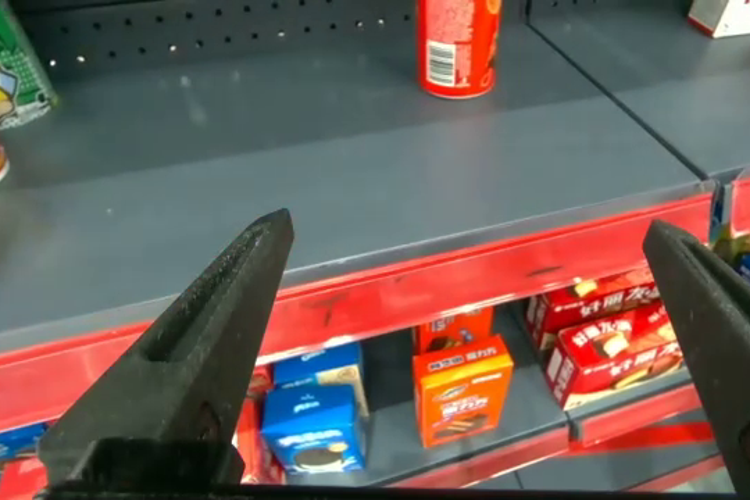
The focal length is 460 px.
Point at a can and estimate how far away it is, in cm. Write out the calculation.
Pixel: (467, 63)
Edges: (418, 49), (496, 49)
Apparent size = 496 − 418 = 78 px
Real size ≈ 6.1 cm
Distance = focal length × real size / apparent size = 460 × 6.1 / 78 = 36.0 cm
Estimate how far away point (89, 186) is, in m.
0.307
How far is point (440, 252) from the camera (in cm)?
27.2
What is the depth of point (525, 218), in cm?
28.5
